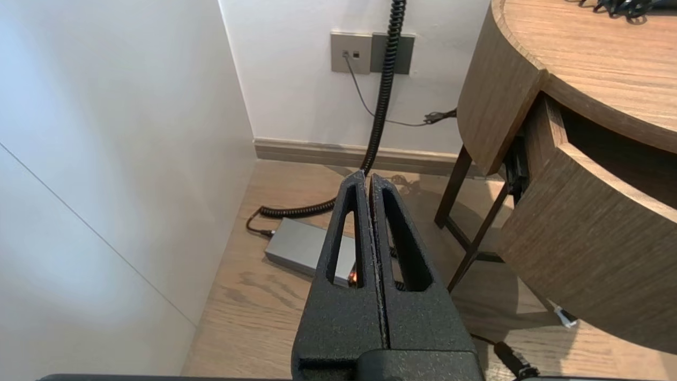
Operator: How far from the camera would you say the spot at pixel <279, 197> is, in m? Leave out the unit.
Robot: 0.897
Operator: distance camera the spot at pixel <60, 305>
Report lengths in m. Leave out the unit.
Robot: 0.375
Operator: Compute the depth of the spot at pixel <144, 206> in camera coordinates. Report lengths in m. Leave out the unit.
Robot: 0.504
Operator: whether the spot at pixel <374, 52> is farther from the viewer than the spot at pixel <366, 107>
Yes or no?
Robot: no
